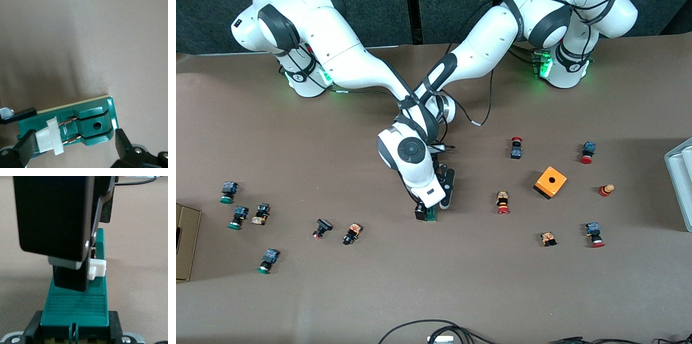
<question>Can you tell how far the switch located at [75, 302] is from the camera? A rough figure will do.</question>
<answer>Approx. 0.15m.</answer>
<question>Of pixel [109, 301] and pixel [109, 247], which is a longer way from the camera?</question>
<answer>Pixel [109, 247].</answer>
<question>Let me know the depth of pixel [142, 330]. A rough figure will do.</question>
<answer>Approx. 0.16m.</answer>
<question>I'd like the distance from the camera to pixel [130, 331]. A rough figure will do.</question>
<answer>Approx. 0.16m.</answer>
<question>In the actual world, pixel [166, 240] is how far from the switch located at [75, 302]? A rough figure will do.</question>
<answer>Approx. 0.18m.</answer>
